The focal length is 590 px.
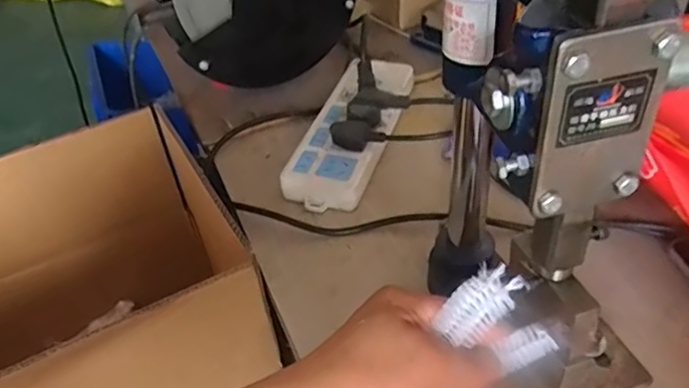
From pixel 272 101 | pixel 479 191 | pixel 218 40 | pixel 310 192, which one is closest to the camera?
pixel 479 191

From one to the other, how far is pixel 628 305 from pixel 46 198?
626 mm

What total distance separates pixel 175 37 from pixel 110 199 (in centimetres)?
21.7

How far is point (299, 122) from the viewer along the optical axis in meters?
0.703

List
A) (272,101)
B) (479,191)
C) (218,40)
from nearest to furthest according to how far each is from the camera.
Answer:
(479,191) → (218,40) → (272,101)

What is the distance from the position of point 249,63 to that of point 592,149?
1.730 ft

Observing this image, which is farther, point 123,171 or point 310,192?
point 123,171

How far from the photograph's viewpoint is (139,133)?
70.4cm

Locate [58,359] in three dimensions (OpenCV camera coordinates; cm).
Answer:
(-21.0, 12.2, 43.5)

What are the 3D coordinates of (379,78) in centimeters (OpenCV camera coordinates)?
(4.1, -13.5, 69.4)

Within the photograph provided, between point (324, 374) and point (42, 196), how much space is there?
54.4 cm

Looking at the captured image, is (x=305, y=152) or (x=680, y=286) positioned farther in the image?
(x=305, y=152)

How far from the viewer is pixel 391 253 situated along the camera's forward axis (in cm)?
52.6

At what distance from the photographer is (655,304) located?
0.454m

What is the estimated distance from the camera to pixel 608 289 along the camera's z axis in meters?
0.464

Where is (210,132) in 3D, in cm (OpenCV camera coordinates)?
(-15.6, -7.2, 68.7)

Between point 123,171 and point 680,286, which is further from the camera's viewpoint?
point 123,171

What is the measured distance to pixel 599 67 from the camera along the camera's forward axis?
22.5 centimetres

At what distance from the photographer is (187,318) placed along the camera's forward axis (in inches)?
18.50

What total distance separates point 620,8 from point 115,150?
61.4 cm

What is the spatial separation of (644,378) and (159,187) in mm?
592

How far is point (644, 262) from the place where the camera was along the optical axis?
1.565 ft

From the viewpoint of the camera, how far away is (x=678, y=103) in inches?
17.97
